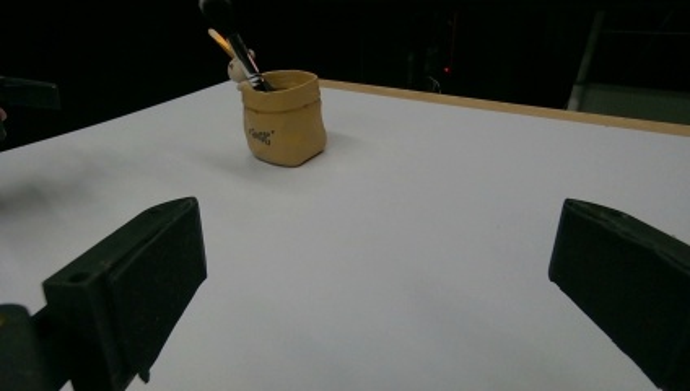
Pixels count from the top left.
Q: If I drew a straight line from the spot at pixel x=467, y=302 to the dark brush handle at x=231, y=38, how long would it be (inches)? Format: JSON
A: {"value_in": 11.8}
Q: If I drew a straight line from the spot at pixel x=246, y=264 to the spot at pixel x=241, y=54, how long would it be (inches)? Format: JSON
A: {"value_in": 7.9}
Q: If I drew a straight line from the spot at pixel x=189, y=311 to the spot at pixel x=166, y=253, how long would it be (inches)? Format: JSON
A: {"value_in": 6.1}
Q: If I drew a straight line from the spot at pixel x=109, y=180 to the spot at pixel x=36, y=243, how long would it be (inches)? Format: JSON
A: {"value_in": 3.9}
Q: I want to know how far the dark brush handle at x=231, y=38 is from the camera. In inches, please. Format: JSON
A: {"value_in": 13.0}
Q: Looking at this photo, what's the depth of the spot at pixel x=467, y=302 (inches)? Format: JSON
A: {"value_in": 7.6}
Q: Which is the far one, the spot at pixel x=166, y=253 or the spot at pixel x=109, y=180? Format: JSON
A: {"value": "spot at pixel x=109, y=180"}
